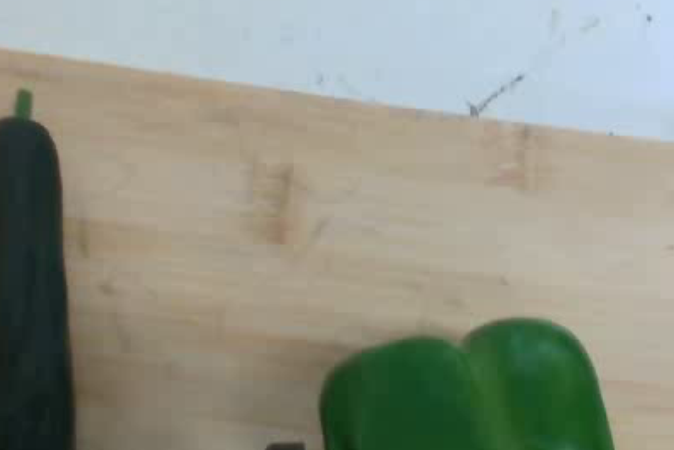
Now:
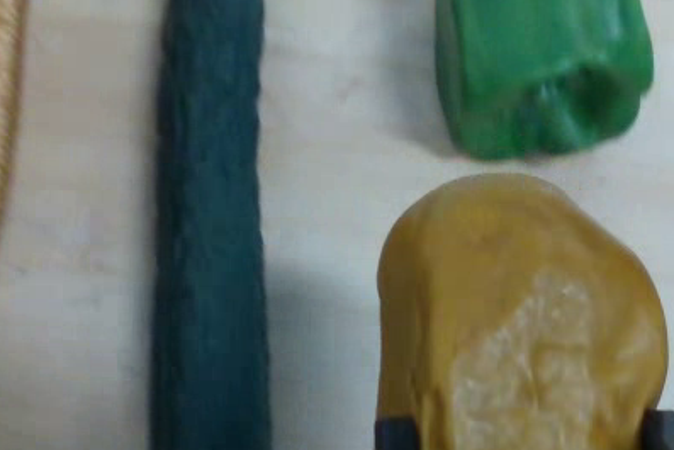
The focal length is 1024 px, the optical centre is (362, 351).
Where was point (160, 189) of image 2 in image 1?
out of view
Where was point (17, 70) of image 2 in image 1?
out of view
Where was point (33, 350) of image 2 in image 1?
out of view
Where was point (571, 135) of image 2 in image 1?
out of view
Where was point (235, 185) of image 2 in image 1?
out of view
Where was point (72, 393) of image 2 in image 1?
out of view
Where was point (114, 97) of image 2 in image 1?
out of view
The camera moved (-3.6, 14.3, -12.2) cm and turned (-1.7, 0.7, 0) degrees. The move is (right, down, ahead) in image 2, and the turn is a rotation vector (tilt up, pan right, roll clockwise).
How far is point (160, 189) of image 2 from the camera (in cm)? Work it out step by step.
In image 1: out of view, so can't triangulate
Depth ≈ 34.2 cm
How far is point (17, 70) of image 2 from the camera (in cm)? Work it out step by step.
In image 1: out of view, so can't triangulate
Depth ≈ 36.7 cm
